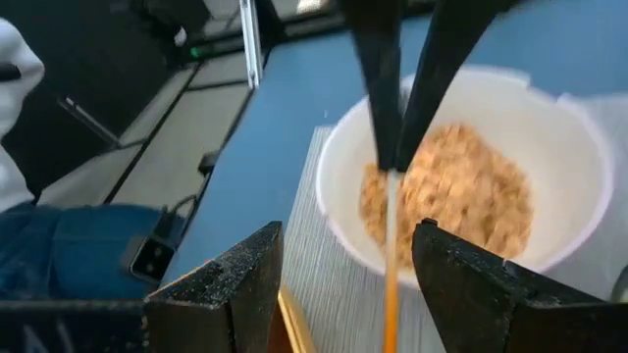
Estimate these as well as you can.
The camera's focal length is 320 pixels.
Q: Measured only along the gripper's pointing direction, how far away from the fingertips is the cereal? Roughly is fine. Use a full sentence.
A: In the gripper's forward direction, the gap from the tips to the cereal measures 12 cm.
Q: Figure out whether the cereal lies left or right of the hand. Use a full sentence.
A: Relative to my fingers, the cereal is on my right.
